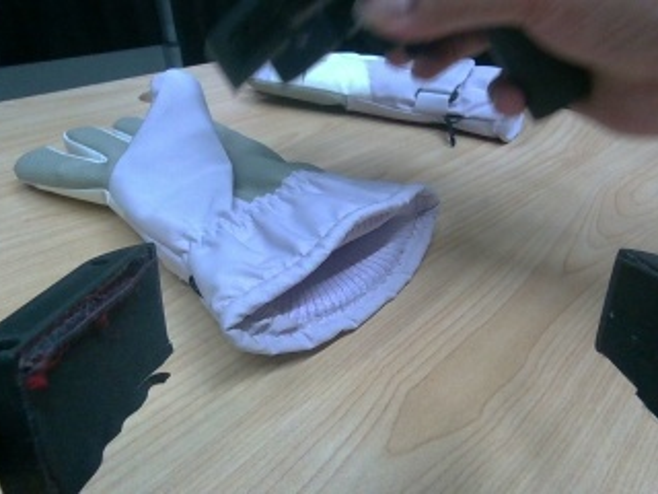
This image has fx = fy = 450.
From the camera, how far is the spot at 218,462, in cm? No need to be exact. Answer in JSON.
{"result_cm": 13}
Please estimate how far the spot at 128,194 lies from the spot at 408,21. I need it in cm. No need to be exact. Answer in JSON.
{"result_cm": 14}
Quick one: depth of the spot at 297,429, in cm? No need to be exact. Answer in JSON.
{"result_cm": 14}
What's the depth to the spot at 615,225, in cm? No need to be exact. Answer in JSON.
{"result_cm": 24}
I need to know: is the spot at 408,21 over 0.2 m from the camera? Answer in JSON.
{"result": false}
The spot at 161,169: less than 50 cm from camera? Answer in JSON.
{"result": true}
